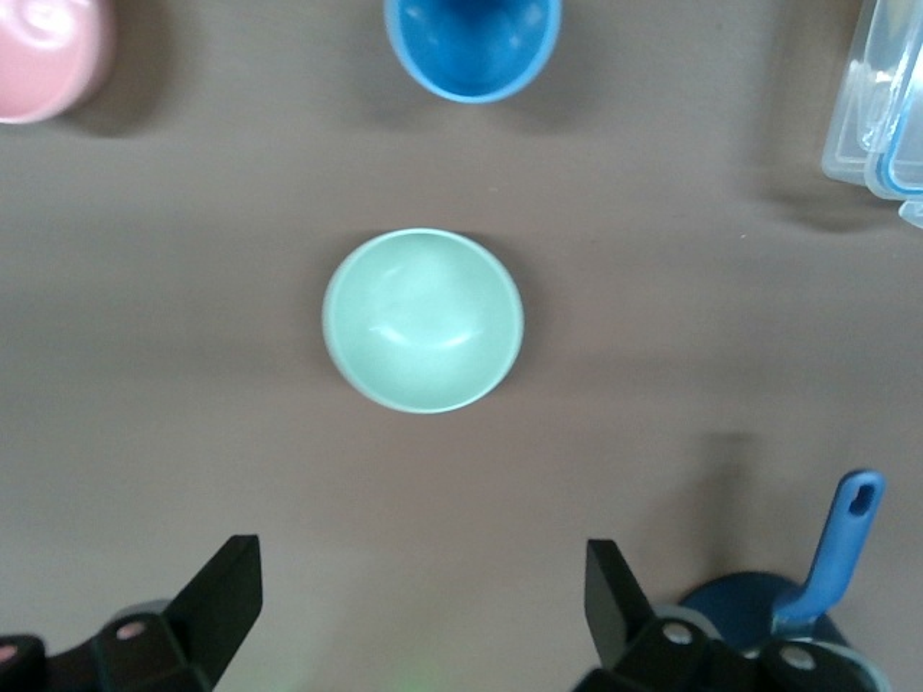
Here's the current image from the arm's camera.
Question: To line up with the pink bowl near (55, 42), should the gripper head left or head right?
a. left
b. right
Answer: a. left

Question: Which side of the frame should the green bowl near (421, 303) be slid toward to align with the gripper?
a. right
b. left
Answer: a. right

Question: As seen in this image, should the gripper go up or down to move away from the green bowl near (421, 303)?
a. up
b. down
Answer: b. down

Question: If the pink bowl near (55, 42) were slid to the green bowl near (421, 303), which way would it move in the image, down or up?
a. up
b. down
Answer: b. down

